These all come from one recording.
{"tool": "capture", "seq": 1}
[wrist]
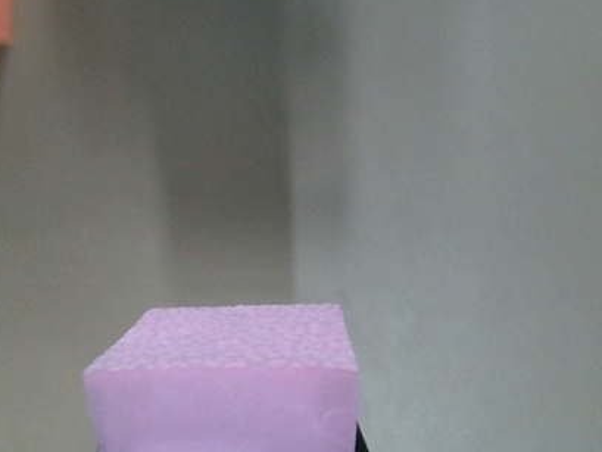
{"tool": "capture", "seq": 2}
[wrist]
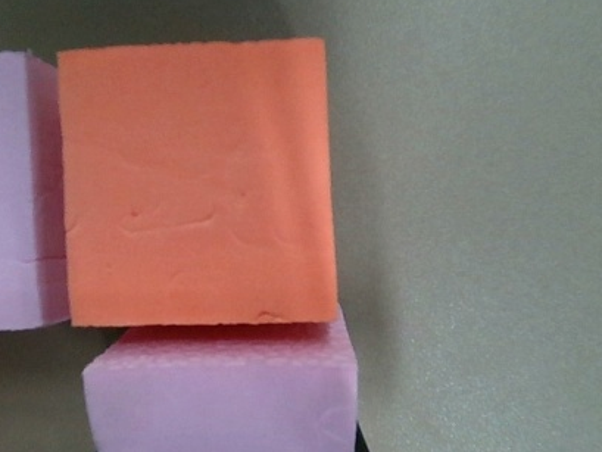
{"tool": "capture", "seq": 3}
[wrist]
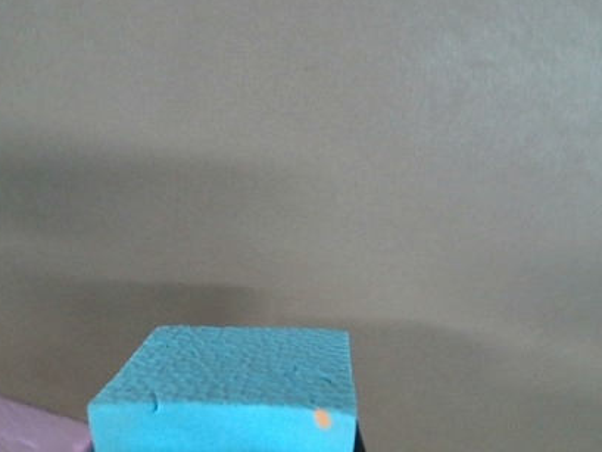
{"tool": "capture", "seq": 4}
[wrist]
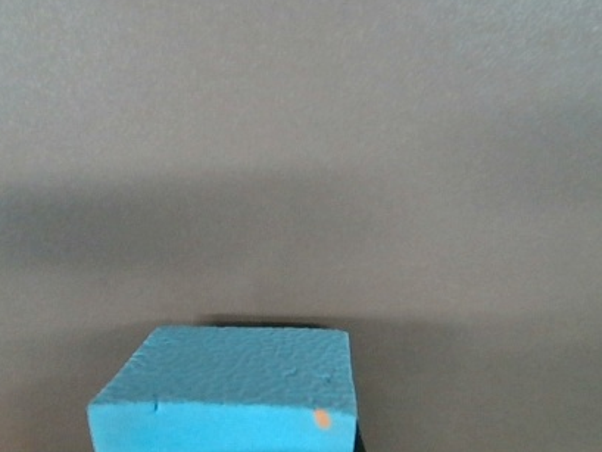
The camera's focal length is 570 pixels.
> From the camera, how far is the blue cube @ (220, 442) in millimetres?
114
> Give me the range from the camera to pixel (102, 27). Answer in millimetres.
169
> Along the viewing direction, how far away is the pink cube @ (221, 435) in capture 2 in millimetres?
115
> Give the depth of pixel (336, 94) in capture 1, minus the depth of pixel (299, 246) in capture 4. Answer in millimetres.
107
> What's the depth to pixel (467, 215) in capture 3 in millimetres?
233
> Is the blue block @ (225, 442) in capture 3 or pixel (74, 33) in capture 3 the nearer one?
blue block @ (225, 442) in capture 3
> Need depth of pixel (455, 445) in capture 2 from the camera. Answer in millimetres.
179
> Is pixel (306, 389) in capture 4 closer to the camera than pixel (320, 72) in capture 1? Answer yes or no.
yes
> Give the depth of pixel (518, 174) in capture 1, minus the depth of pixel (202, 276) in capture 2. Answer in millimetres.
168
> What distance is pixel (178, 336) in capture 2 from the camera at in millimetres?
131
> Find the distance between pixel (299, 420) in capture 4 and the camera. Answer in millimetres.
114
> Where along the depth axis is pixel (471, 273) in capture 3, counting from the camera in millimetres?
236
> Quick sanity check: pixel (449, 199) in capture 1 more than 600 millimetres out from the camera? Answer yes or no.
no
